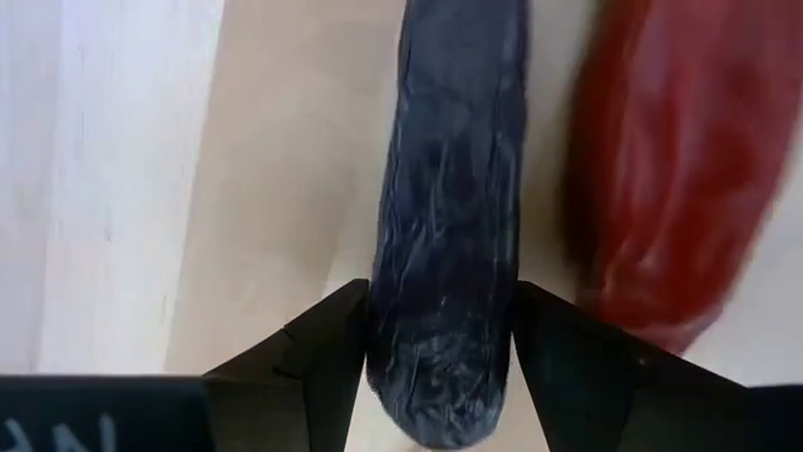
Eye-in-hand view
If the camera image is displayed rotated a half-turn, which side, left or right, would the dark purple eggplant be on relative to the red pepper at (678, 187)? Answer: right
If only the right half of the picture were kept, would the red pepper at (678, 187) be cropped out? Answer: no
